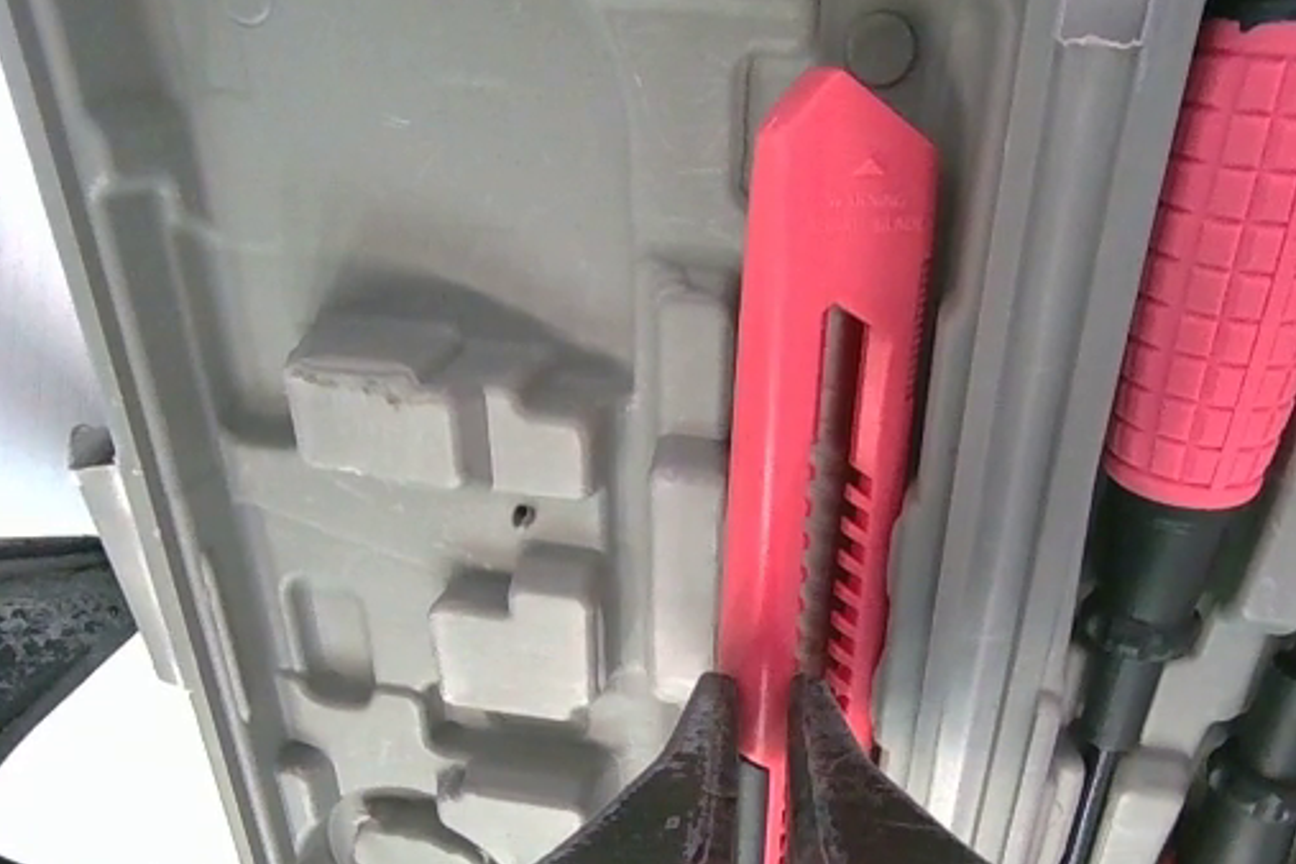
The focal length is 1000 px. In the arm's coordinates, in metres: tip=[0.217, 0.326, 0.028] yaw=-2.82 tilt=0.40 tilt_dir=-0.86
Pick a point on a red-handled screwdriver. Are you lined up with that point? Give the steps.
Red-handled screwdriver: pixel (1294, 54)
Going straight down, the gripper lands at: (765, 690)
Offset right in the picture ≈ 0.054 m
Offset up in the picture ≈ 0.085 m
Picture right, in the arm's axes = (cos(yaw), sin(yaw)) = (cos(-2.82), sin(-2.82)) = (-0.949, -0.316)
Picture up, in the arm's axes = (-sin(yaw), cos(yaw)) = (0.316, -0.949)
Move = offset right × picture right + offset up × picture up = 0.054 × (-0.949, -0.316) + 0.085 × (0.316, -0.949) = (-0.024, -0.098) m
New position = tip + move = (0.217, 0.326) + (-0.024, -0.098) = (0.193, 0.228) m
Length of the move = √((-0.024)² + (-0.098)²) = 0.101 m
Lined up (within 0.02 m)? 0.101 ≥ 0.02, so no
